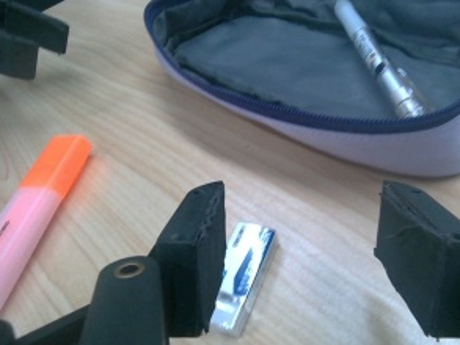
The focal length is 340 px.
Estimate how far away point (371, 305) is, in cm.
12.7
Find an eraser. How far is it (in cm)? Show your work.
Pixel: (250, 250)
Edges: (231, 335), (255, 225)
Size in pixels = √((255 − 231)² + (335 − 225)²) = 113 px
Actual size ≈ 4.4 cm
Depth = focal length × actual size ÷ size in pixels = 340 × 4.4 ÷ 113 = 13.2 cm
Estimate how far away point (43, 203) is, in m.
0.175
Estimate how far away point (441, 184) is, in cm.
15.4
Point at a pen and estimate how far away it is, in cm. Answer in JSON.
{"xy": [396, 83], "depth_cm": 17.5}
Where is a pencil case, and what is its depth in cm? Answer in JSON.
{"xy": [264, 54], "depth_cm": 23.4}
